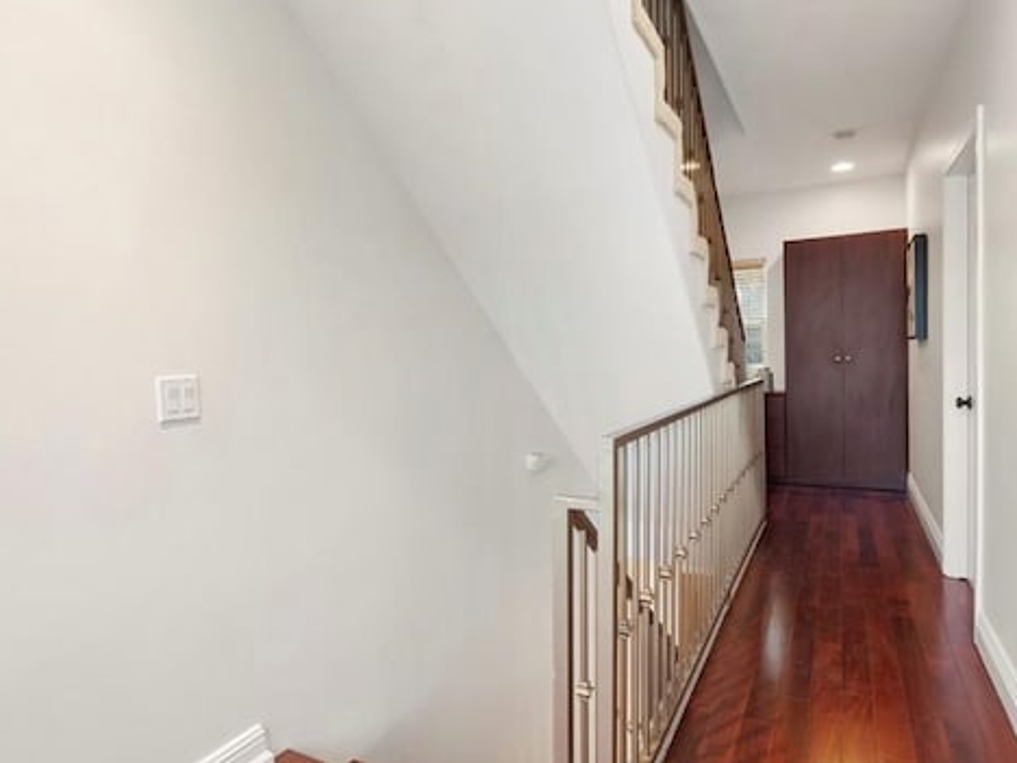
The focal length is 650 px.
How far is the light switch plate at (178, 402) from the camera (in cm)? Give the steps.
Edges: (178, 374), (178, 423)
Actual span ≈ 13.8 cm
Span in pixels = 423 − 374 = 49 px
Depth = focal length × actual span ÷ span in pixels = 650 × 13.8 ÷ 49 = 183.1 cm
